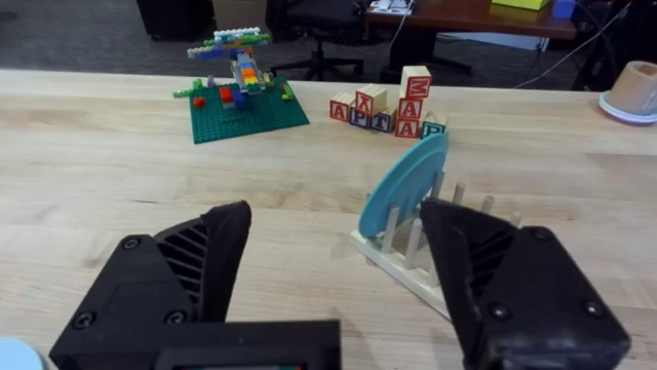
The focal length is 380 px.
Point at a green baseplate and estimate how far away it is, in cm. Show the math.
Position in the image: (270, 113)
Opposite edges: (191, 117), (295, 98)
Size in the image = sqrt((295 - 191)^2 + (117 - 98)^2) = 106 px
Actual size: about 15.7 cm
Depth = focal length * actual size / size in the image = 380 * 15.7 / 106 = 56.3 cm
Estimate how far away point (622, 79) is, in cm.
53.9
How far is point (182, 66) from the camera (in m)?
2.778
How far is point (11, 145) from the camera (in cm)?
49.8
